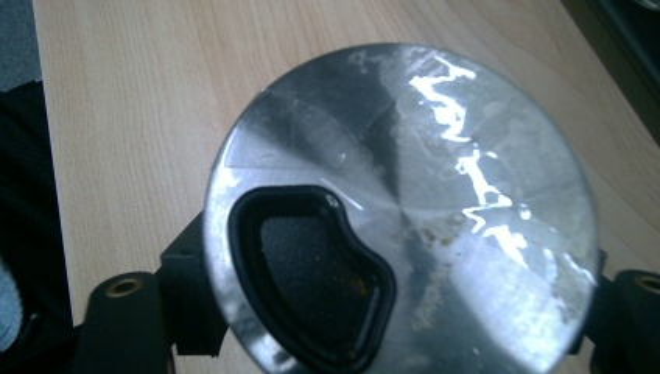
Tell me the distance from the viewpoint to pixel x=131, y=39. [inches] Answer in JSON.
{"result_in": 8.1}
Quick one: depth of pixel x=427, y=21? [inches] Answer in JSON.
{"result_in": 8.2}
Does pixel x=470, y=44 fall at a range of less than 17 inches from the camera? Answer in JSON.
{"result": true}
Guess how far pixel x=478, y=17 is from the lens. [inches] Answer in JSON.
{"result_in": 8.3}
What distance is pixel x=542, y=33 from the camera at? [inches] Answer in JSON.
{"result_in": 8.2}
